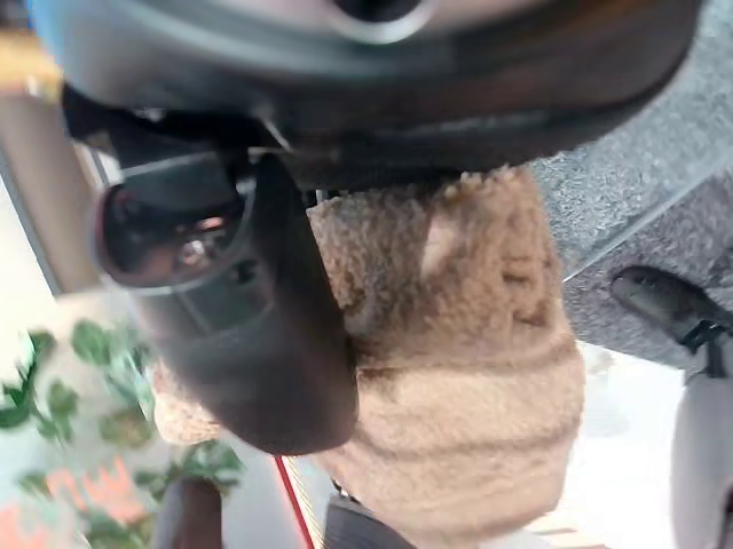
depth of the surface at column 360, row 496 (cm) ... 12.3
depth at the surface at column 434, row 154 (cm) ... 6.2
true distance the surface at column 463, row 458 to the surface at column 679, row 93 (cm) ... 52.6
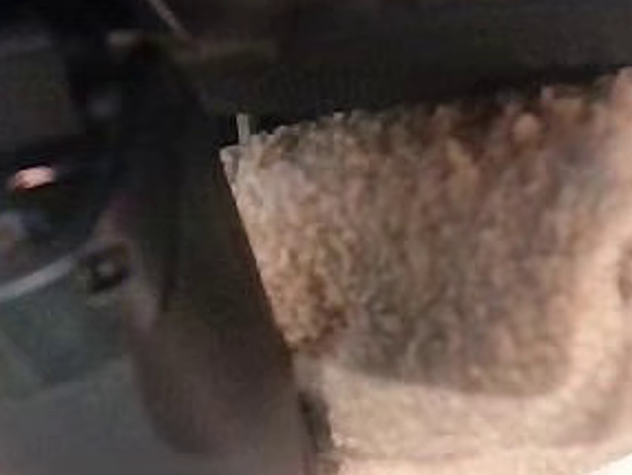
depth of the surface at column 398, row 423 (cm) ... 8.2
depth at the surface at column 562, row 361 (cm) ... 7.4
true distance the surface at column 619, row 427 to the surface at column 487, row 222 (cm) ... 3.4
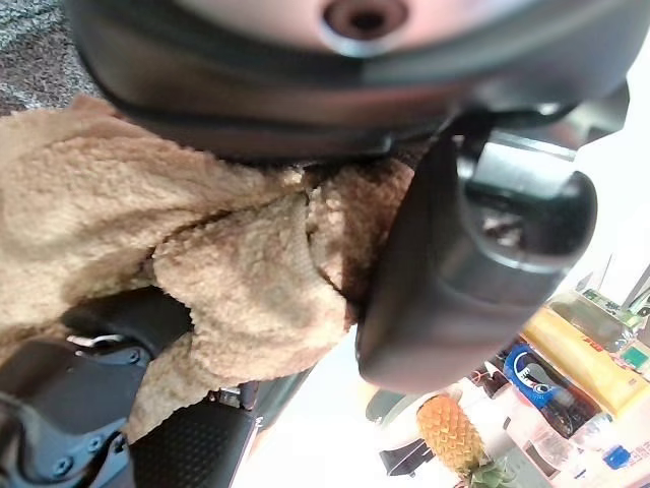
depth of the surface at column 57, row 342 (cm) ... 8.7
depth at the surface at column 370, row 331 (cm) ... 8.7
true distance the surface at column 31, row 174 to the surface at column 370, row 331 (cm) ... 10.1
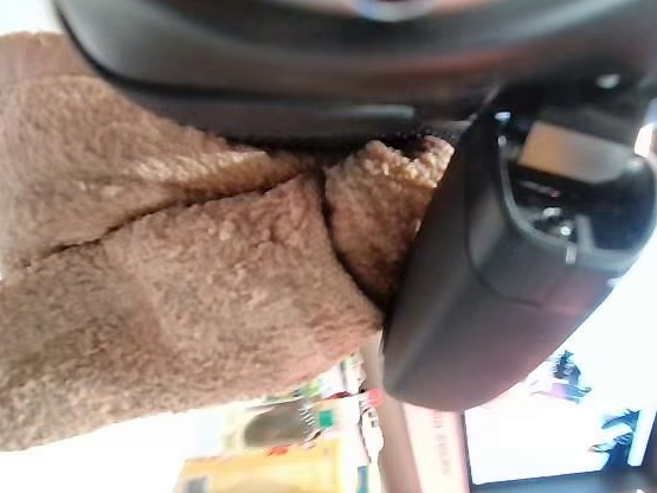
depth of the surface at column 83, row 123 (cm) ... 8.4
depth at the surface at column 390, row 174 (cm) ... 7.3
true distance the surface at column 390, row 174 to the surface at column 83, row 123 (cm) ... 6.7
